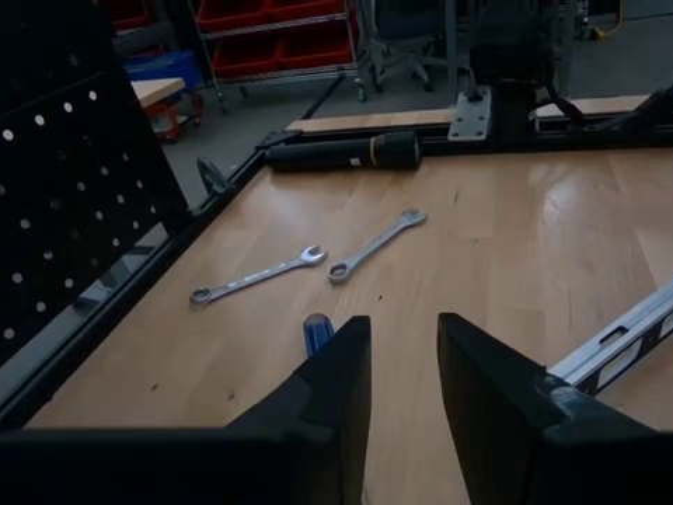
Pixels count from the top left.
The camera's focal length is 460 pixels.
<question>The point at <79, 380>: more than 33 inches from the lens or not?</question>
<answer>no</answer>
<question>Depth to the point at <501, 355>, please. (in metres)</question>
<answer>~0.080 metres</answer>
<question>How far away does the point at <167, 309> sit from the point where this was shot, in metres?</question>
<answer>~0.453 metres</answer>
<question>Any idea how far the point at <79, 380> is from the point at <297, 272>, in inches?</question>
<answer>~8.3 inches</answer>
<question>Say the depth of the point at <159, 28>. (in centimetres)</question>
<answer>~344.1 centimetres</answer>
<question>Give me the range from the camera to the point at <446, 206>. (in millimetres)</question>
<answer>~507 millimetres</answer>
